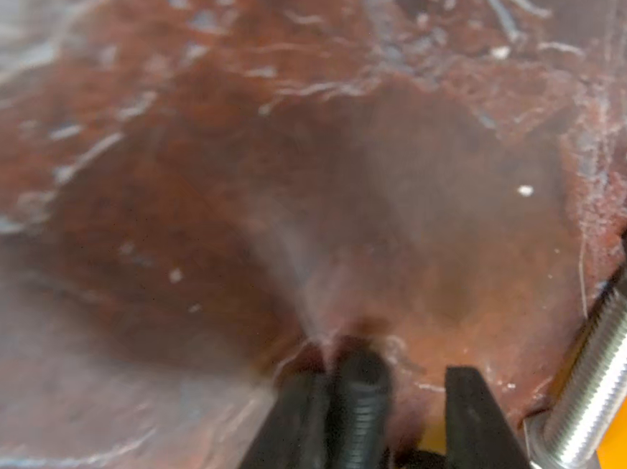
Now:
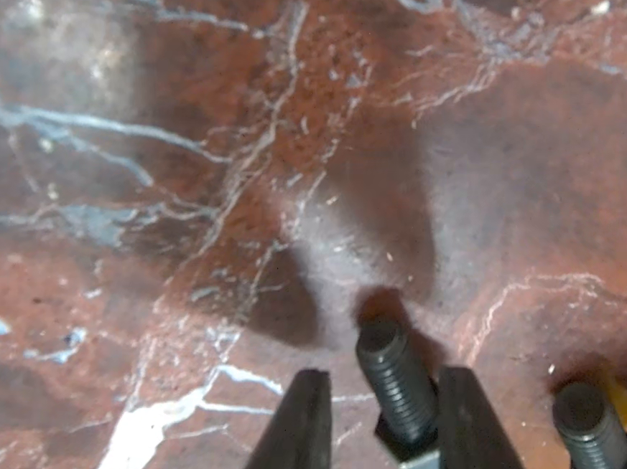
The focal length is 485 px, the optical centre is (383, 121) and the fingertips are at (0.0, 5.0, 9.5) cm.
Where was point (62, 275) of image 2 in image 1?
out of view
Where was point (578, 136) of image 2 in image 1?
[435, 183]
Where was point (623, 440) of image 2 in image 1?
out of view
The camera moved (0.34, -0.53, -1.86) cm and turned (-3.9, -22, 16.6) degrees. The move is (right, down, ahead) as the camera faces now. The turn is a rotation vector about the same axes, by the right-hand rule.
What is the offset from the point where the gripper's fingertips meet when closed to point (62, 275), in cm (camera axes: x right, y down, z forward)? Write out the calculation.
Same point in image 1: out of view, so can't triangulate
Depth by eye ≈ 8.3 cm
Right of the camera ≈ -5.6 cm
Down from the camera ≈ 2.5 cm
Offset = (right, down, depth) - fingertips = (-5.6, 2.5, 8.3) - (0.0, 5.0, 9.5) = (-5.6, -2.5, -1.2) cm
Between the fingers? no
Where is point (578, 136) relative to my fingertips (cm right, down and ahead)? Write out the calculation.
Same point in image 1: (435, 183)
Lens distortion: small
Without the rotation = (435, 183) rotated by (3.9, 22, -16.6) degrees = (652, 107)
Parallax in x = 652 - 578 = 74 px
Pixels from centre = 652 - 383 = 269 px
Depth = (focal length · move right - pixels from centre · move ahead) / parallax = (485 · 0.34 - 269 · (-1.86)) / 74 = (164.9 - (-500.34)) / 74 = 665.24 / 74 = 9.0 cm
Right of the camera = (x - centre x) · depth / focal length = (578 - 383) · 9.0 / 485 = 3.6 cm
Down from the camera = (y - centre y) · depth / focal length = (136 - 121) · 9.0 / 485 = 0.3 cm
Offset = (right, down, depth) - fingertips = (3.6, 0.3, 9.0) - (0.0, 5.0, 9.5) = (3.6, -4.7, -0.5) cm
Between the fingers? no
